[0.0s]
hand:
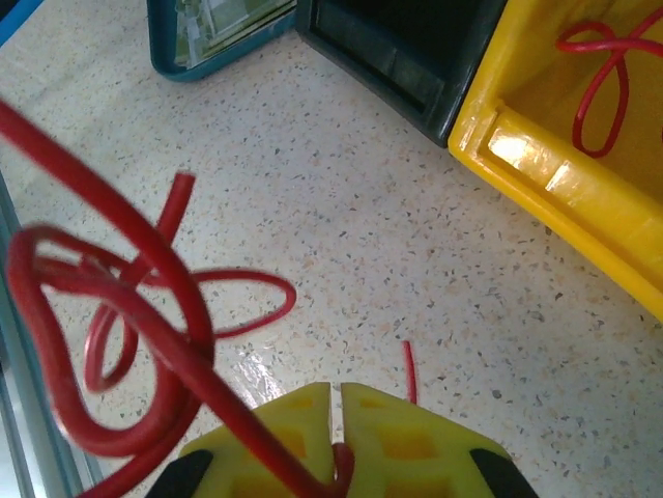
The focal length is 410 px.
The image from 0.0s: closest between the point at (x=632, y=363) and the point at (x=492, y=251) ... The point at (x=632, y=363)
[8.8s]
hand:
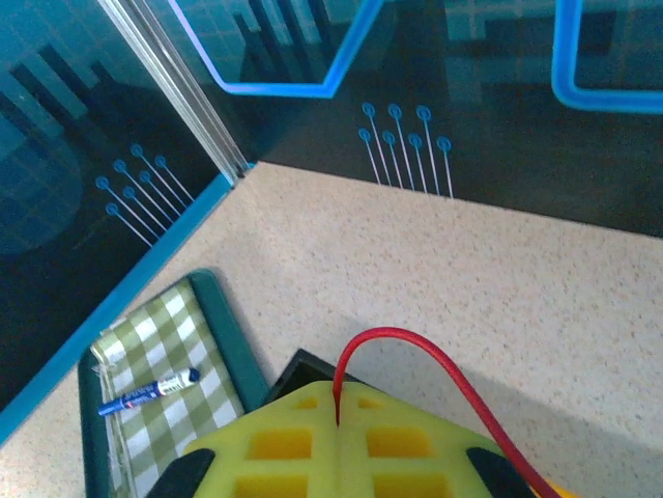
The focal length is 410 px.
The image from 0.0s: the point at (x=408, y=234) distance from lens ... 201 mm
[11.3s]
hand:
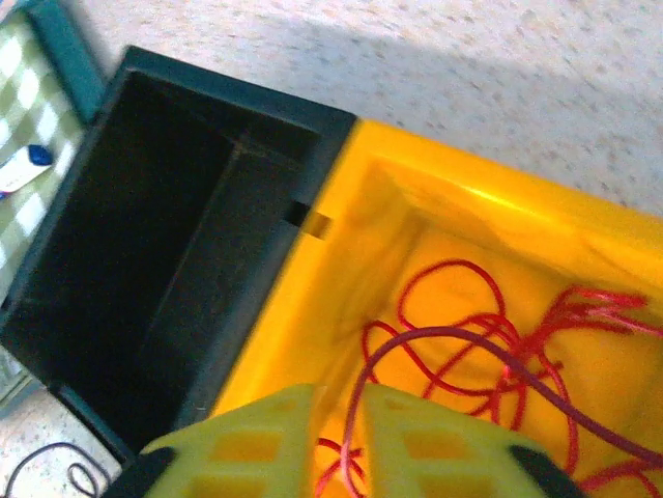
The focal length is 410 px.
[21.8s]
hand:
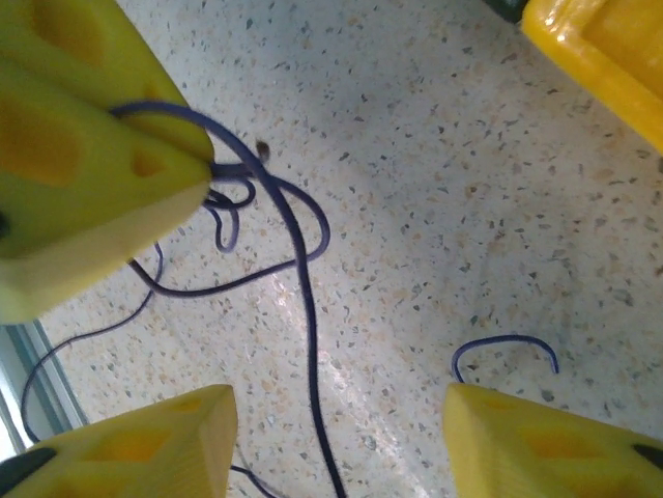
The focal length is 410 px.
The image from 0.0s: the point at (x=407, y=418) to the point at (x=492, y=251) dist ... 129 mm
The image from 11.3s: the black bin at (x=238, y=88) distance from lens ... 143 mm
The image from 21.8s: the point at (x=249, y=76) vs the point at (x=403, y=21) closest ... The point at (x=403, y=21)
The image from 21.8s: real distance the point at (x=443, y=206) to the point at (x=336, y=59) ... 69 mm
